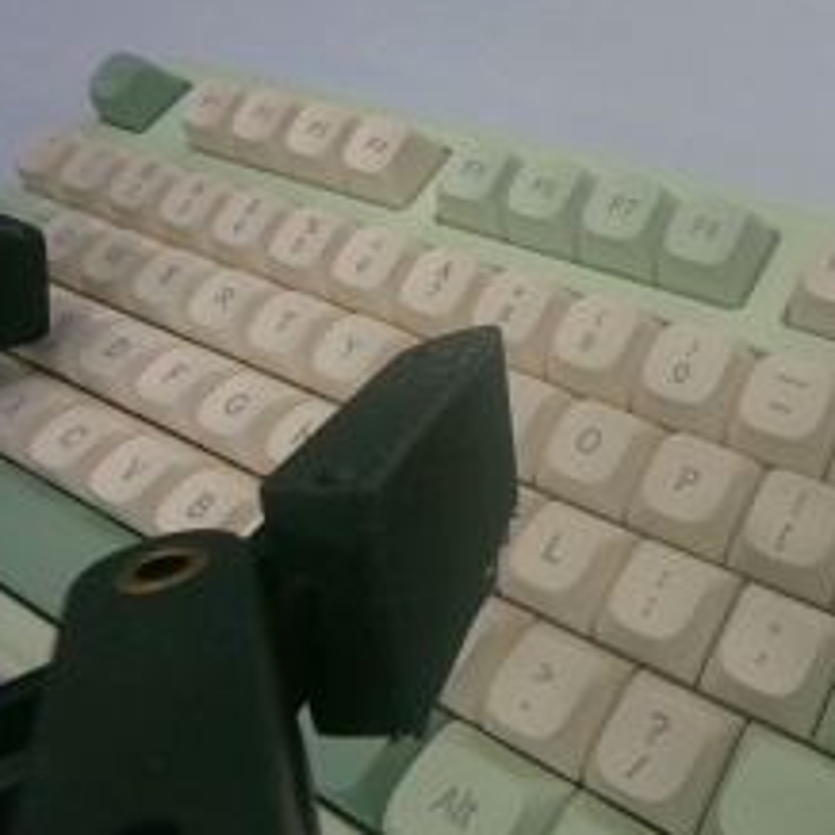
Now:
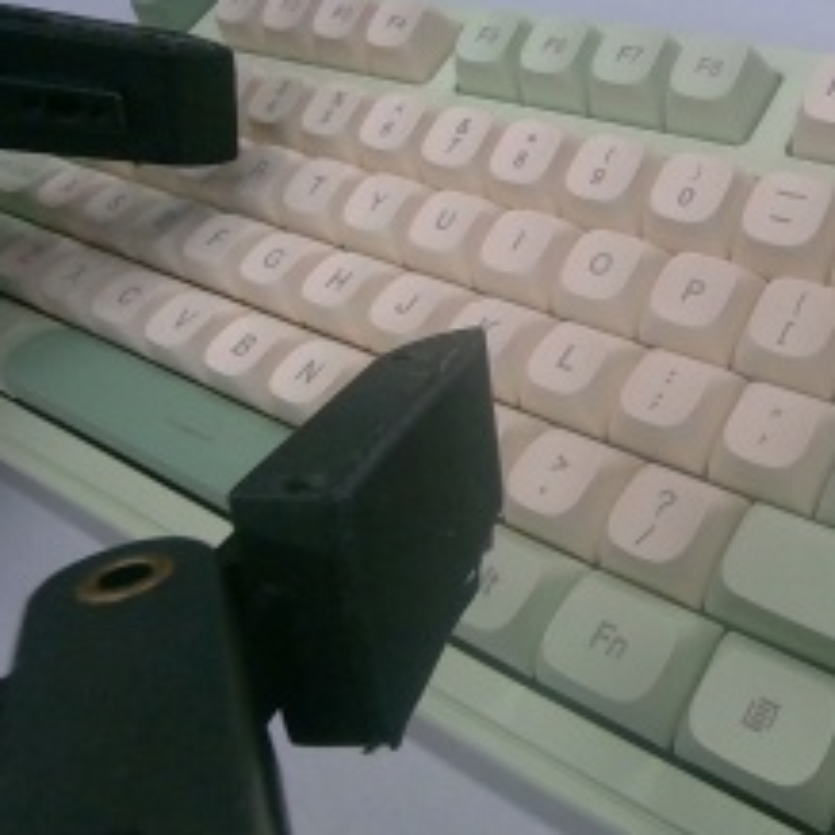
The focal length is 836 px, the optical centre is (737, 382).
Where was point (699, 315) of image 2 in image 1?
[693, 510]
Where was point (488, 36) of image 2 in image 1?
[474, 170]
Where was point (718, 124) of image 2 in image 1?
[712, 285]
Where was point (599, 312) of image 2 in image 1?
[587, 494]
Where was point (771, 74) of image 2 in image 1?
[768, 233]
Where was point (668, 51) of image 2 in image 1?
[663, 207]
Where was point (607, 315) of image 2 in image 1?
[595, 499]
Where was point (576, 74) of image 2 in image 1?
[566, 221]
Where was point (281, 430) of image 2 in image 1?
hidden
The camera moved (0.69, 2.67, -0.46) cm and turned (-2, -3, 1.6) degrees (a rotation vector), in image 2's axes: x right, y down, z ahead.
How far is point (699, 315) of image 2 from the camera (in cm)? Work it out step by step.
In image 1: (693, 510)
Lens distortion: small
Corrected for the turn = (693, 510) rotated by (2, 3, -1.6) degrees = (740, 481)
Disparity in y = 481 − 315 = 166 px
Pixels from centre = 481 − 382 = 99 px
Depth = (focal length × move down − pixels from centre × move ahead) ÷ disparity = (836 × 2.67 − 99 × (-0.46)) ÷ 166 = (2232.12 − (-45.54)) ÷ 166 = 2277.66 ÷ 166 = 13.7 cm
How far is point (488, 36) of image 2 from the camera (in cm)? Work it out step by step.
In image 1: (474, 170)
Lens distortion: small
Corrected for the turn = (474, 170) rotated by (2, 3, -1.6) degrees = (513, 149)
Disparity in y = 149 − 36 = 113 px
Pixels from centre = 149 − 382 = -233 px
Depth = (focal length × move down − pixels from centre × move ahead) ÷ disparity = (836 × 2.67 − (-233) × (-0.46)) ÷ 113 = (2232.12 − 107.18) ÷ 113 = 2124.94 ÷ 113 = 18.8 cm
